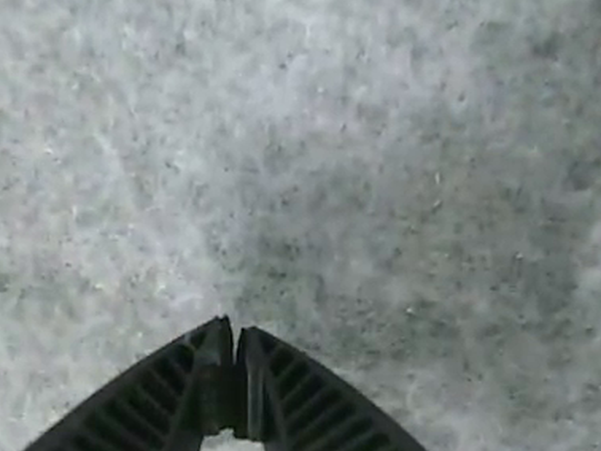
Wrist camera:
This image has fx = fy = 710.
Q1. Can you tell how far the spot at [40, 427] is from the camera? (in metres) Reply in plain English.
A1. The camera sees the spot at [40, 427] at a depth of 0.130m.

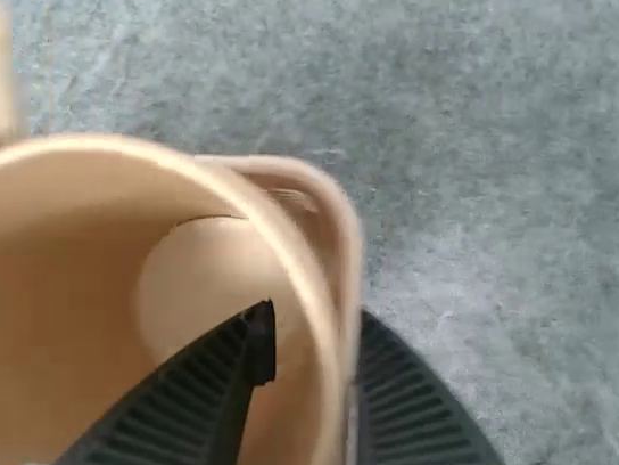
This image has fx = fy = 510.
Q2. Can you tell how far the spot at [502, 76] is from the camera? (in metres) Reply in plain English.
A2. The camera sees the spot at [502, 76] at a depth of 0.237m.

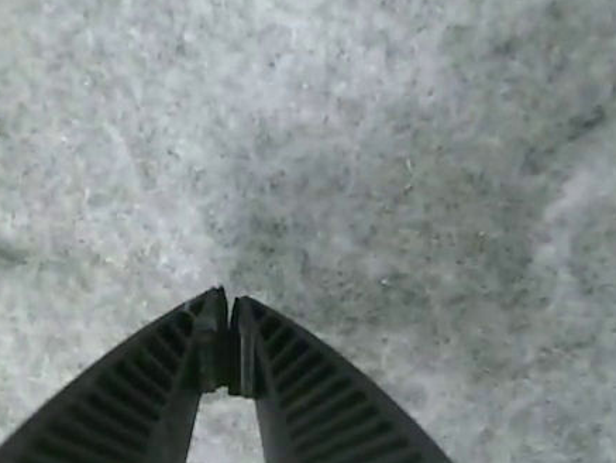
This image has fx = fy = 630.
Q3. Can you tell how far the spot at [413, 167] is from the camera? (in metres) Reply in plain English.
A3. The camera sees the spot at [413, 167] at a depth of 0.126m.

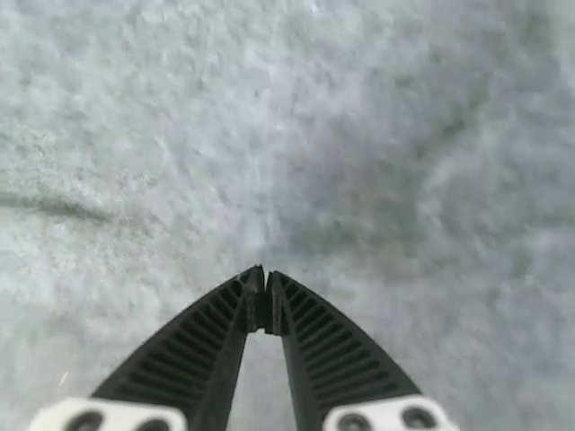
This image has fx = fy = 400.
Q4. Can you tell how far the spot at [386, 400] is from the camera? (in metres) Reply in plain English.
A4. The camera sees the spot at [386, 400] at a depth of 0.080m.

